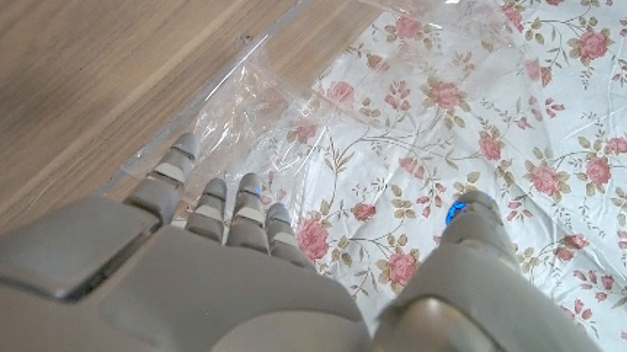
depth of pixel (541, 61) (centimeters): 71
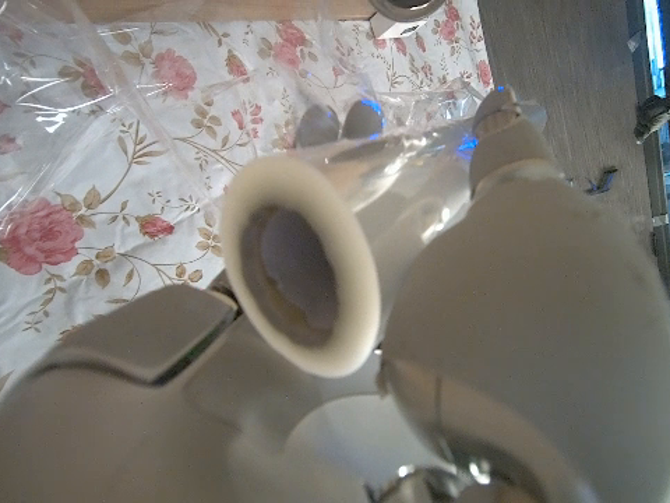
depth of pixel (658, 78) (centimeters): 121
